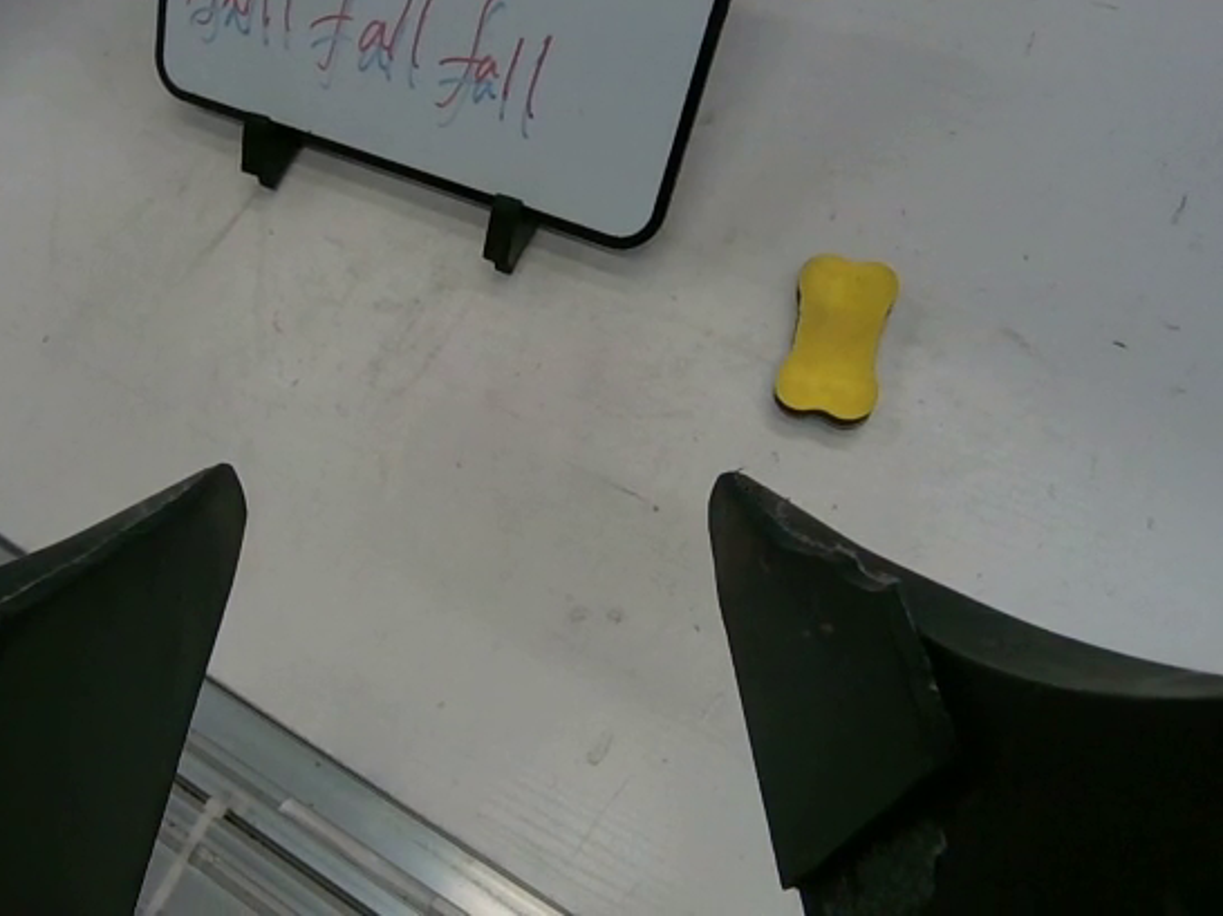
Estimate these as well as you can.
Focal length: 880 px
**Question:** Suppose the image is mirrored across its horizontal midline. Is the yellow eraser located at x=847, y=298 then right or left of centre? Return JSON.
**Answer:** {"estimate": "right"}

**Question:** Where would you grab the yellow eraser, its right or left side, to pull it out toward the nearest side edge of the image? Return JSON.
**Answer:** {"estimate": "right"}

